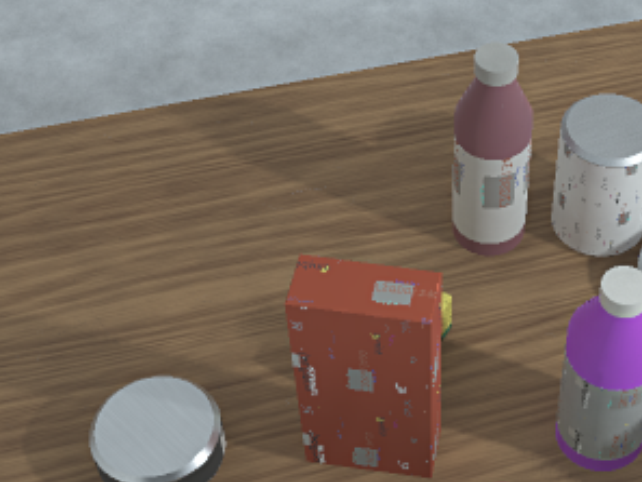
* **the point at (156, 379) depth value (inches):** 38
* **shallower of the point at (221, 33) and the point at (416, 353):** point at (416, 353)
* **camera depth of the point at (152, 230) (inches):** 43
